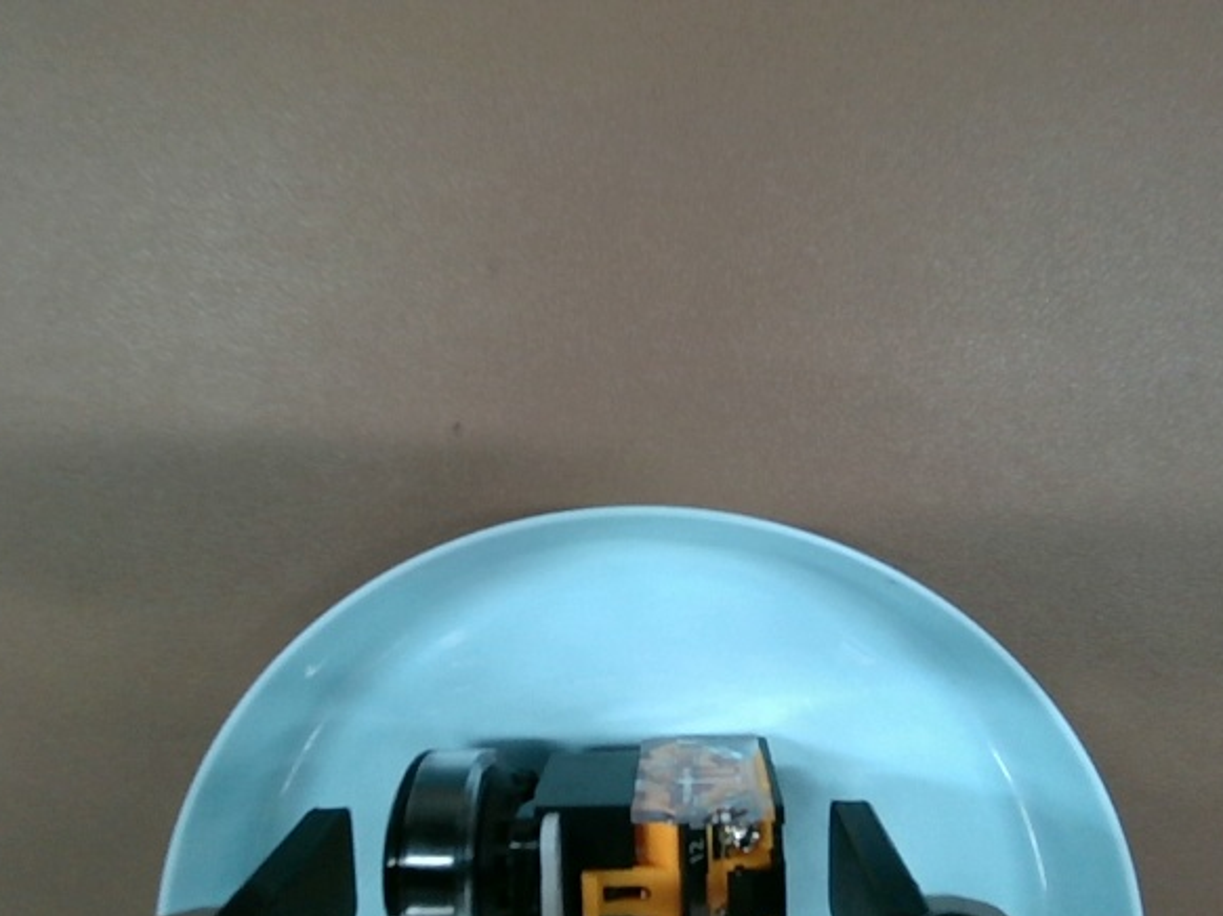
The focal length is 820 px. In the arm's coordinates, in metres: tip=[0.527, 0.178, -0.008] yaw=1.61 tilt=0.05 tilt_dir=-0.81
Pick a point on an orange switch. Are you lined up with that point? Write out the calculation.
Orange switch: at (644, 864)
Where the gripper would land: (596, 821)
Error right in the image ~ 0.011 m
Error up in the image ~ 0.008 m, after correcting for the viewing angle (in raw pixels, the point is below the landing spot)
Image right, in the arm's axes = (cos(yaw), sin(yaw)) = (cos(1.61), sin(1.61)) = (-0.039, 0.999)
Image up, in the arm's axes = (-sin(yaw), cos(yaw)) = (-0.999, -0.039)
Move = error right * image right + error up * image up = 0.011 * (-0.039, 0.999) + 0.008 * (-0.999, -0.039) = (-0.008, 0.011) m
Goal = tip + move = (0.527, 0.178) + (-0.008, 0.011) = (0.519, 0.189) m
Distance to move = sqrt((-0.008)**2 + 0.011**2) = 0.014 m
Lined up (within 0.02 m)? 0.014 < 0.02, so yes
